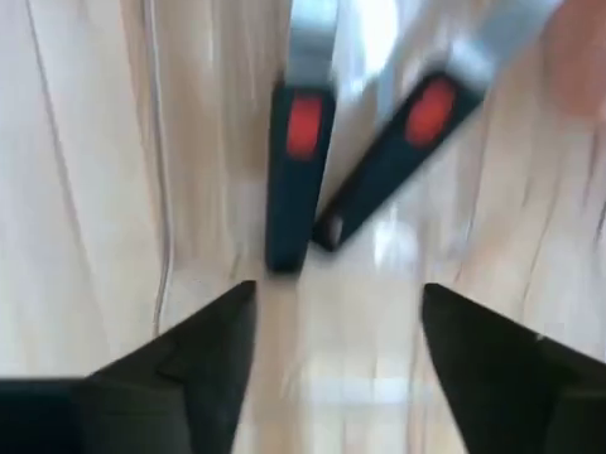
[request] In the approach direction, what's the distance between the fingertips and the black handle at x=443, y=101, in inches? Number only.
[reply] 2.7
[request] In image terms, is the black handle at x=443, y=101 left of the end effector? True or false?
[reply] false
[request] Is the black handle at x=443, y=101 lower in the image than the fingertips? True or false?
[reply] false
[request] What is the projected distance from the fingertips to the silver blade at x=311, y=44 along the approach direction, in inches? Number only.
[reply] 2.9
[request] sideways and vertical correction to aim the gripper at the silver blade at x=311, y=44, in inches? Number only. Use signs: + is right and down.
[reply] -0.3, -2.6
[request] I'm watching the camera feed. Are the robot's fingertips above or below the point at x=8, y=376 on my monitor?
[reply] above
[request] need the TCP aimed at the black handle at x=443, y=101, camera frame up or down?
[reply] up
